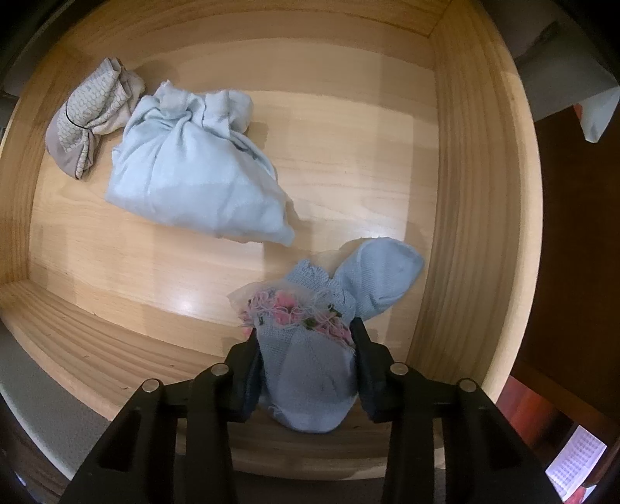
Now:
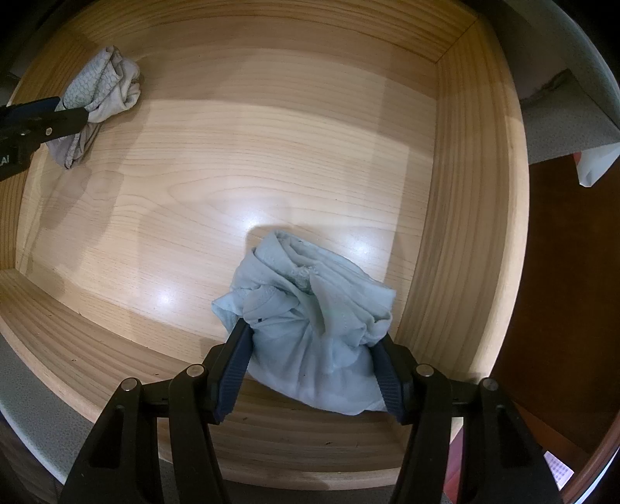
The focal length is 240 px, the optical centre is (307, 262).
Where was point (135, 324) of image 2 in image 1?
[150, 318]
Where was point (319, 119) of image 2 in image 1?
[319, 97]
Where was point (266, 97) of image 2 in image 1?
[265, 83]
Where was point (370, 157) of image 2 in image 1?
[375, 128]
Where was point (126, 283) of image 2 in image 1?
[139, 276]
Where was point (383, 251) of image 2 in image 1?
[398, 221]
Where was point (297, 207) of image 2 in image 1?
[307, 183]
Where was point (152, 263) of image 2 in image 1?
[164, 253]
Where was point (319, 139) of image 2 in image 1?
[322, 116]
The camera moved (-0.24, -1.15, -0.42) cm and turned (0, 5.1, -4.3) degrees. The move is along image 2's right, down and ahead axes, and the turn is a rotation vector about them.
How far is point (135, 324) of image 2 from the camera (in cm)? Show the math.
In image 1: (150, 318)
Lens distortion: too large to triangulate
Estimated depth ≈ 11.3 cm
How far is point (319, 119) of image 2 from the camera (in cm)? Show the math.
In image 1: (319, 97)
Lens distortion: too large to triangulate
Estimated depth ≈ 10.9 cm
